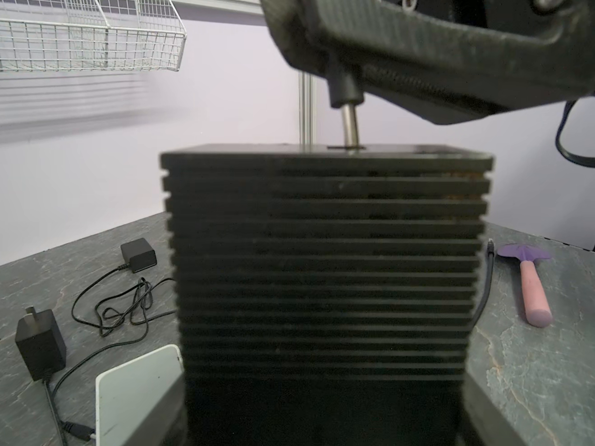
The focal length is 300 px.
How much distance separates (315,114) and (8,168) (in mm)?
685

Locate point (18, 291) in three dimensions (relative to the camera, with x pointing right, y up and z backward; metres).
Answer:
(-0.374, -0.084, -0.444)

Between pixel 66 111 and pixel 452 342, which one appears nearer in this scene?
pixel 452 342

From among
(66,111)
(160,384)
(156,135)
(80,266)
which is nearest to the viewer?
(160,384)

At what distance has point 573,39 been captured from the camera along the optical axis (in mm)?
68

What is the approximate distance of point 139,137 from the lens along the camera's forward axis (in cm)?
61.2

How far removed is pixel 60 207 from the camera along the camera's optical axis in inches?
21.67

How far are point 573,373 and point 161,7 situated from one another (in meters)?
0.77

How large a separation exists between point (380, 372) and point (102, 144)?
64.5 centimetres

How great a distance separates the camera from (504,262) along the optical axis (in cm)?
46.6

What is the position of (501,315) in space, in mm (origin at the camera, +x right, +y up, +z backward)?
(254, -106, -372)

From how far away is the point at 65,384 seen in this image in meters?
0.32

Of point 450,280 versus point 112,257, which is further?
point 112,257

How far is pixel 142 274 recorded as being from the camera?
0.47 metres

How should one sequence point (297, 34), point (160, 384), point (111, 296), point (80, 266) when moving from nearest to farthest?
point (297, 34), point (160, 384), point (111, 296), point (80, 266)

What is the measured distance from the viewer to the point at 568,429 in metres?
0.26

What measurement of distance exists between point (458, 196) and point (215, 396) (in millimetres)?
68

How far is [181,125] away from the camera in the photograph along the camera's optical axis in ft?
2.17

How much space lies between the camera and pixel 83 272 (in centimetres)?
47.7

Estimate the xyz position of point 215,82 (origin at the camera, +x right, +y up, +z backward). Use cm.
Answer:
(-18.5, 30.3, -69.1)

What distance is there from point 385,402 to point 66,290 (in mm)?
501

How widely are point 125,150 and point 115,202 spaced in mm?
96
